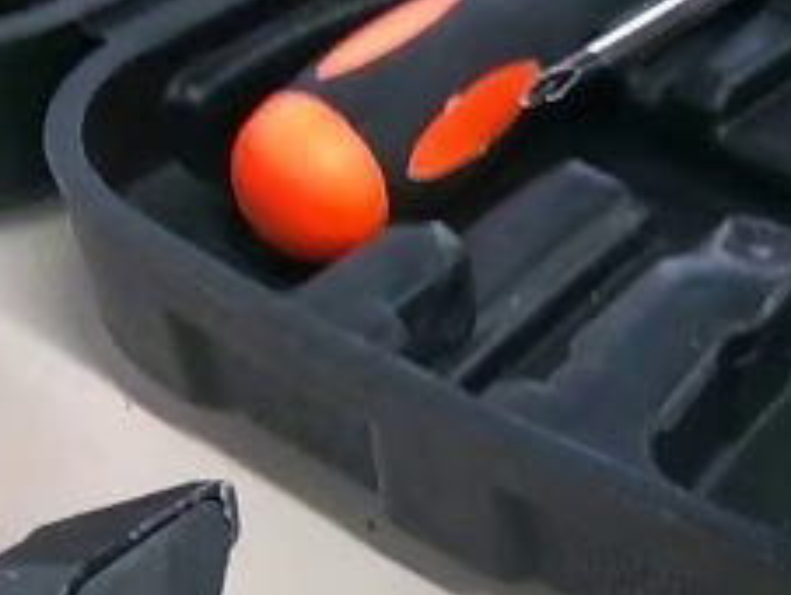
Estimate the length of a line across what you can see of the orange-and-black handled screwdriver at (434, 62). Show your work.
Real span ≈ 2.3 cm
Edges: (392, 9), (496, 141)
Span in the image = √((496 - 392)² + (141 - 9)²) = 168 px
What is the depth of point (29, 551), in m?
0.081
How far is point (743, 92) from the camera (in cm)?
20.1
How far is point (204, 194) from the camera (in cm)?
17.9
